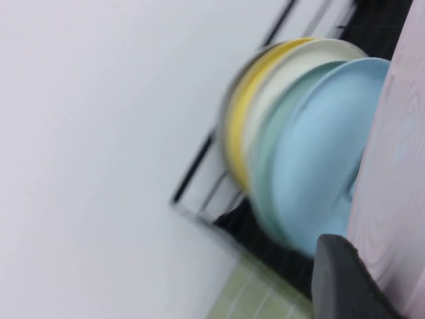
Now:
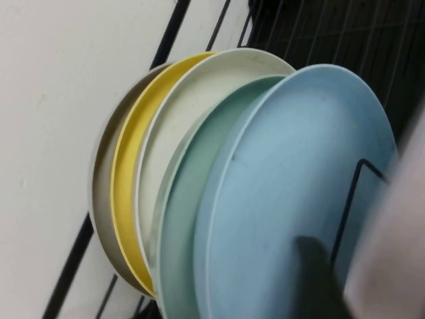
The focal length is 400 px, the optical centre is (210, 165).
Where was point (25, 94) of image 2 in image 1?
[187, 60]
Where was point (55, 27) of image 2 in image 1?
[209, 17]
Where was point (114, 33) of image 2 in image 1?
[245, 20]
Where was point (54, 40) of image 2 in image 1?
[208, 25]
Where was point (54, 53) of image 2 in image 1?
[207, 34]
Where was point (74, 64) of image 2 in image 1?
[217, 41]
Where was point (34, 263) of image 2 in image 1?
[181, 167]
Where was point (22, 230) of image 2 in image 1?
[177, 145]
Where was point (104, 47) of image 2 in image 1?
[238, 30]
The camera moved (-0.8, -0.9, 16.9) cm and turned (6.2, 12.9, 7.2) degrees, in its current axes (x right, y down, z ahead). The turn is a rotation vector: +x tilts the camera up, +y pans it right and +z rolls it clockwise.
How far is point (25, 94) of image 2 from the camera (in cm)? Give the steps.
Same point in image 1: (187, 60)
Lens distortion: small
With the camera's turn undone = (187, 60) rotated by (-6.2, -12.9, -7.2) degrees = (85, 111)
Parallax in x = 85 − 25 = 60 px
Pixels from centre = 85 − 210 = -125 px
Depth = (focal length × move right − pixels from centre × move ahead) / parallax = (400 × (-0.8) − (-125) × 16.9) / 60 = (-320 − (-2112.5)) / 60 = 1792.5 / 60 = 29.9 cm
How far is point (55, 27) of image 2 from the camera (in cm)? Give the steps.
Same point in image 1: (209, 17)
Lens distortion: small
With the camera's turn undone = (209, 17) rotated by (-6.2, -12.9, -7.2) degrees = (103, 68)
Parallax in x = 103 − 55 = 48 px
Pixels from centre = 103 − 210 = -107 px
Depth = (focal length × move right − pixels from centre × move ahead) / parallax = (400 × (-0.8) − (-107) × 16.9) / 48 = (-320 − (-1808.3)) / 48 = 1488.3 / 48 = 31.0 cm
